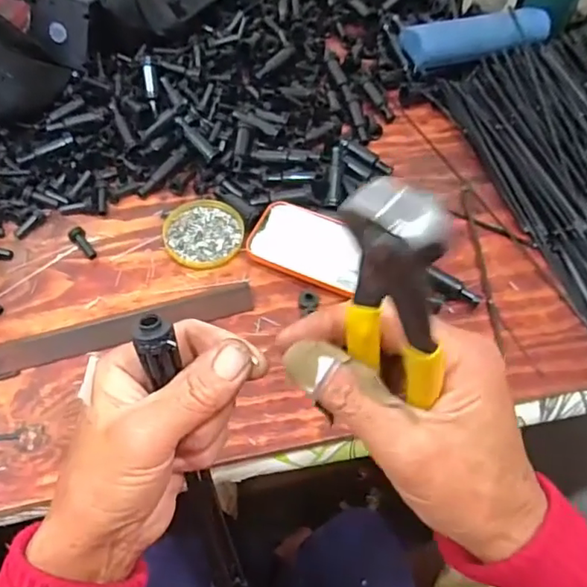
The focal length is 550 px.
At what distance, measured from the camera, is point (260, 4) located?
2.575ft

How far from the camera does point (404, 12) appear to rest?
2.695 feet

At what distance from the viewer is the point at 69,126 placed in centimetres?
63.8

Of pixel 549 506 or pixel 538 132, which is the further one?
pixel 538 132

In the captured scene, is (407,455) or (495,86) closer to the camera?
(407,455)

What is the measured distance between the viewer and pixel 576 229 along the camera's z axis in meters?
0.610

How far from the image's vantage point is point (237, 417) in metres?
0.480

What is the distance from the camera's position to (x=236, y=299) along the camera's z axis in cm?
53.5

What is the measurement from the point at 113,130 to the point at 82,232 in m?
0.141

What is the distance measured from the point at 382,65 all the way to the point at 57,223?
45.6 cm

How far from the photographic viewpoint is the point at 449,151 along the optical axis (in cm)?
68.4

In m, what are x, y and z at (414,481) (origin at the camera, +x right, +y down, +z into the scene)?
(0.047, 0.075, 0.223)

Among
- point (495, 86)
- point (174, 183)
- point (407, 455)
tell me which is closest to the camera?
point (407, 455)

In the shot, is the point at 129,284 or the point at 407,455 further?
the point at 129,284

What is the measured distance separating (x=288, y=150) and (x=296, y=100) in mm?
76

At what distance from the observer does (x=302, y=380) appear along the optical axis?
0.235 m

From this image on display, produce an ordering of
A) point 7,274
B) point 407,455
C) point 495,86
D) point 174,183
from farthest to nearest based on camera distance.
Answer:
1. point 495,86
2. point 174,183
3. point 7,274
4. point 407,455

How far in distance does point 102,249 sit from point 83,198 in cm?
6.9

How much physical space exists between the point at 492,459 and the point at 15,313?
46.9cm

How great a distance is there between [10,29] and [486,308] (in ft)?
1.988

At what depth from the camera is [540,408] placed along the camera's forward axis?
54.2 cm

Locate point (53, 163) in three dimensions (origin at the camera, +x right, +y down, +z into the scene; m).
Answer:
(-0.276, -0.148, 0.615)

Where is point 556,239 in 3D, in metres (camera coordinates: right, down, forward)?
(0.262, -0.051, 0.617)
